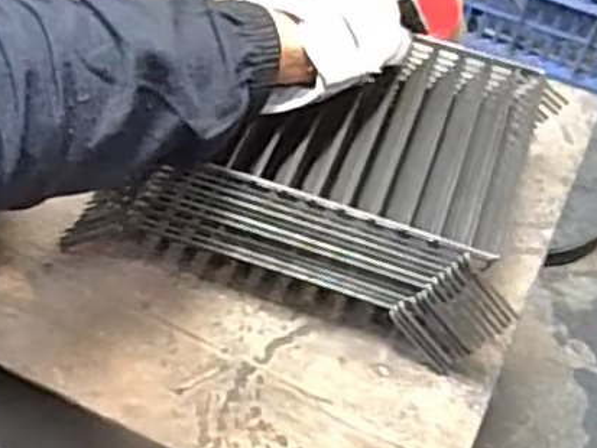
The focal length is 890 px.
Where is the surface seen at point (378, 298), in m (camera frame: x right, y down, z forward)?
(0.053, 0.050, 0.597)

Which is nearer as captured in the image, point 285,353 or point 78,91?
point 78,91

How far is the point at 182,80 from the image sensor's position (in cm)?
50.4

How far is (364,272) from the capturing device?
591mm

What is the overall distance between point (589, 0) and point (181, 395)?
1.136 metres

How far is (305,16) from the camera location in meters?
0.571

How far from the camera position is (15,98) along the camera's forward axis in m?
0.445

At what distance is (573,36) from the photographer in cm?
153.1

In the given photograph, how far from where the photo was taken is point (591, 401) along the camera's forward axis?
120.4 centimetres

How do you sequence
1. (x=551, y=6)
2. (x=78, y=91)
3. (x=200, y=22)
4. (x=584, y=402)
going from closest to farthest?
(x=78, y=91) → (x=200, y=22) → (x=584, y=402) → (x=551, y=6)

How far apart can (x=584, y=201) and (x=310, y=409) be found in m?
0.849

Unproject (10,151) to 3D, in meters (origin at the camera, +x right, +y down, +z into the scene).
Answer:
(-0.146, -0.037, 0.446)

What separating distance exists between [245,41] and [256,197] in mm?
105

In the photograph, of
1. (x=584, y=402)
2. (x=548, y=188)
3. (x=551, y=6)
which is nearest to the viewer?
(x=548, y=188)

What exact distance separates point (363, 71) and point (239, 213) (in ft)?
0.413

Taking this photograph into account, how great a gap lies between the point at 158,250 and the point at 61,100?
21.6cm

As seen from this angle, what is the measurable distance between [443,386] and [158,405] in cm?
19.3

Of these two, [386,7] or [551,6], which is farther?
[551,6]

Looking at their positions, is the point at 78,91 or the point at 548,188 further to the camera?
the point at 548,188

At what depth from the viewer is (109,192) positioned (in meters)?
0.614

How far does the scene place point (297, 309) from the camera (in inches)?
25.27

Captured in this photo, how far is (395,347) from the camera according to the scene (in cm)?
62.8

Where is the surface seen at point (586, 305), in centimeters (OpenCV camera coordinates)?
(41.0, 11.6, 128.6)
